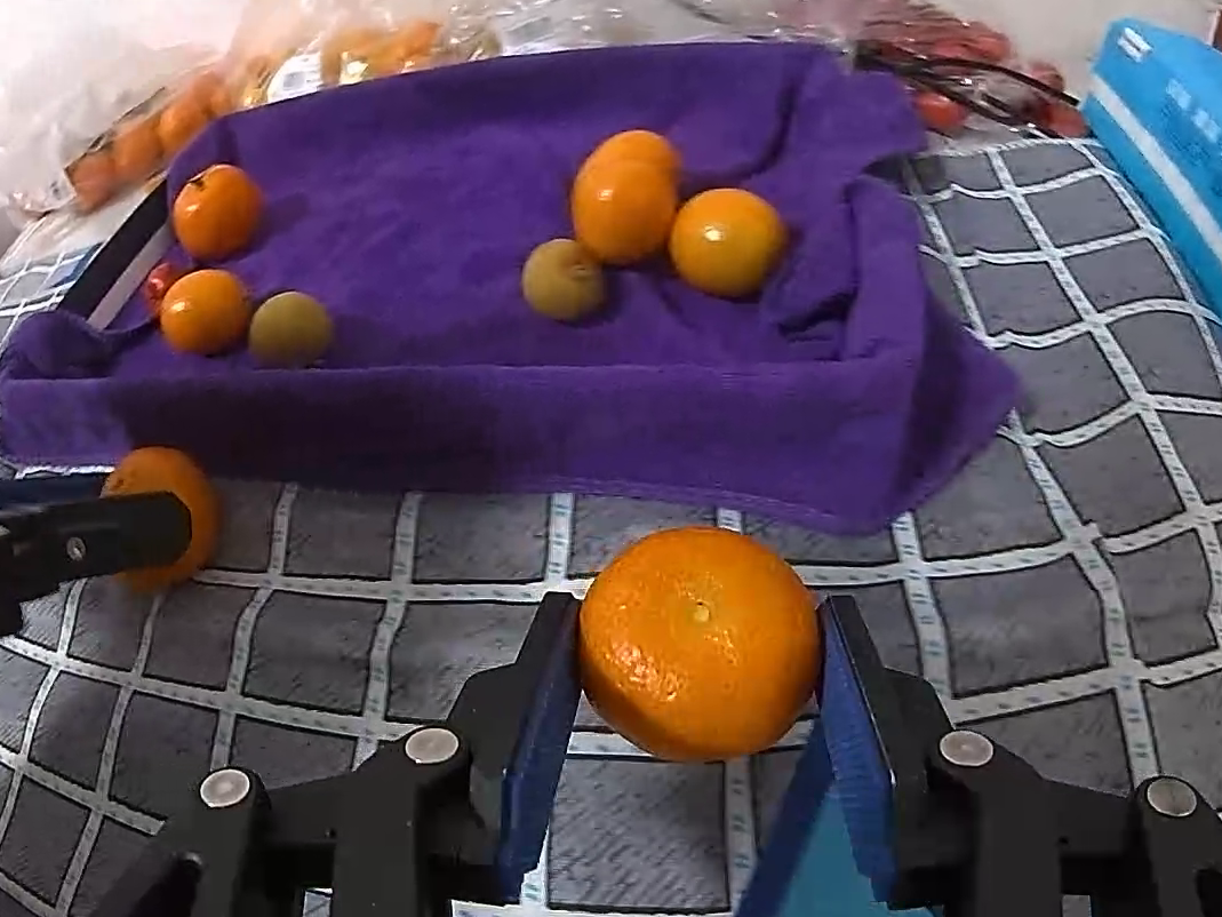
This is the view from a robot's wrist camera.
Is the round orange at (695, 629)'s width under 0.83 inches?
no

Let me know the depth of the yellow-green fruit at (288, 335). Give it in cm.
roughly 19.4 centimeters

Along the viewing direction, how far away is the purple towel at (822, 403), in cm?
roughly 14.9 centimeters

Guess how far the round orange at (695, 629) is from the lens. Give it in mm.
roughly 102 millimeters

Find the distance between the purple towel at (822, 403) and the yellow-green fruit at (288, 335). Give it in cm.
roughly 16.4 centimeters

